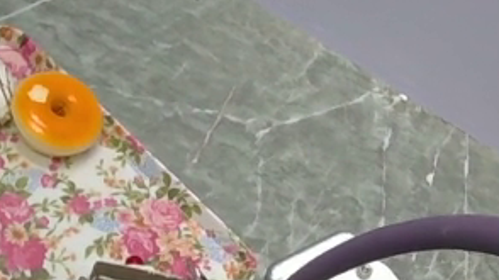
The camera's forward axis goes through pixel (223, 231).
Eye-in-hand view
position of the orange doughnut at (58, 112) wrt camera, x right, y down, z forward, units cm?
-12.7, -9.2, 51.3
